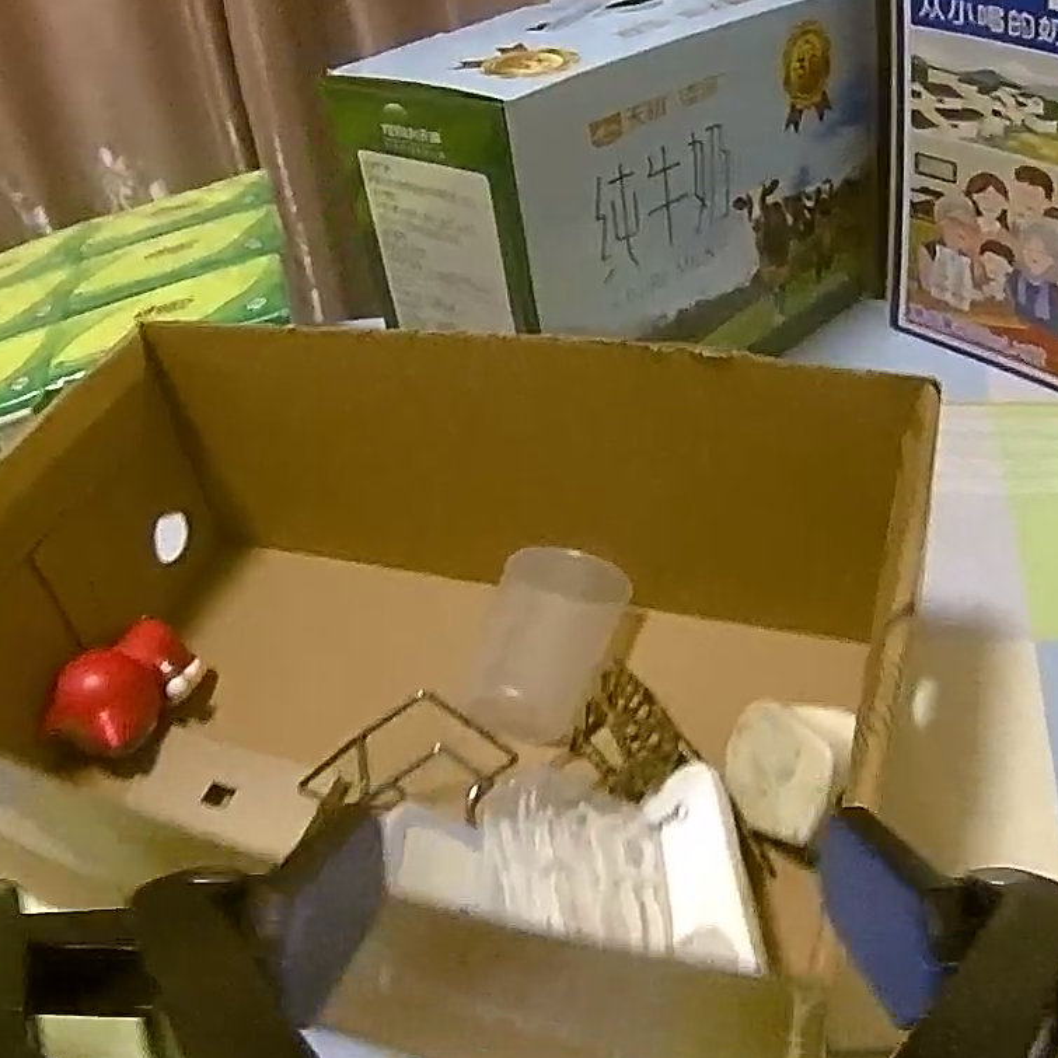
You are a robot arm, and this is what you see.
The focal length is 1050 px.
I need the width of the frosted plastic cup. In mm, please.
52 mm.
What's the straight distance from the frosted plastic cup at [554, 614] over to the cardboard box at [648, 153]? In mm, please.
202 mm.
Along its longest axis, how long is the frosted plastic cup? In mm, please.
80 mm.
